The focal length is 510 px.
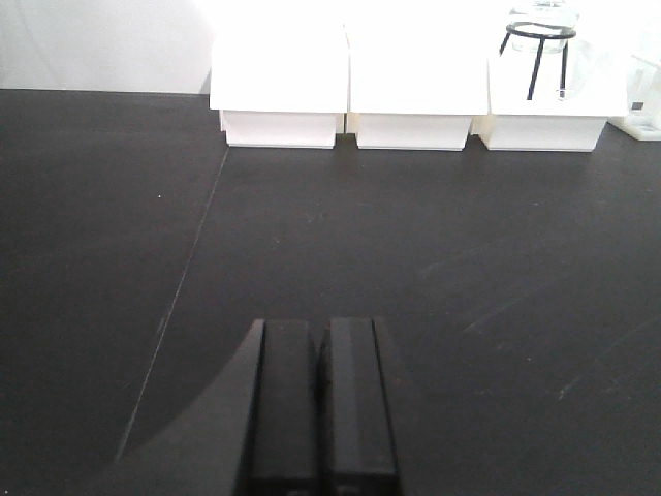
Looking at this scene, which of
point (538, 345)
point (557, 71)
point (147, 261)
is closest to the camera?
point (538, 345)

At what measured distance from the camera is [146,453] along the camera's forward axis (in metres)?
0.069

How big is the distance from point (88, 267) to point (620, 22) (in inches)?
31.37

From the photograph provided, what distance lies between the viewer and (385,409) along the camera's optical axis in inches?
3.22

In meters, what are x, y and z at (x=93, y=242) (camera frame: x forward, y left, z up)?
(0.440, 0.194, -0.014)

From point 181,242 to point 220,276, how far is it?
0.208 ft

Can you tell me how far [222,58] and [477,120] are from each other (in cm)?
33.1

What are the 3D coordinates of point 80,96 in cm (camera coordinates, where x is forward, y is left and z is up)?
(77.2, 36.0, 19.4)

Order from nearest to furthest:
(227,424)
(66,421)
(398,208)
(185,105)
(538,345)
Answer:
(227,424)
(66,421)
(538,345)
(398,208)
(185,105)

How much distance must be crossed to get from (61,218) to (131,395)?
0.235 meters

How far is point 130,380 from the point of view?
0.312 m

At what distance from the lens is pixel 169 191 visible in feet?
1.714

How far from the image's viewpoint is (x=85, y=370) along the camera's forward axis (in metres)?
0.319

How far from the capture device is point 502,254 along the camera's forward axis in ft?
1.445

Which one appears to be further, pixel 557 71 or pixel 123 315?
pixel 557 71

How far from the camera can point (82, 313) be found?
362mm

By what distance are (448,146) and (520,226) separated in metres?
0.182

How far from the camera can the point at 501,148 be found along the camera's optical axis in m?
0.638

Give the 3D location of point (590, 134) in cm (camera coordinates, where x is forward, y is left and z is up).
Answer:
(62.5, -32.9, 11.0)

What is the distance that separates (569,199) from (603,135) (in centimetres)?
22.2

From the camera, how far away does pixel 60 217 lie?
47.3 centimetres

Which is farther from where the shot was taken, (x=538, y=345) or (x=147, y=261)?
(x=147, y=261)
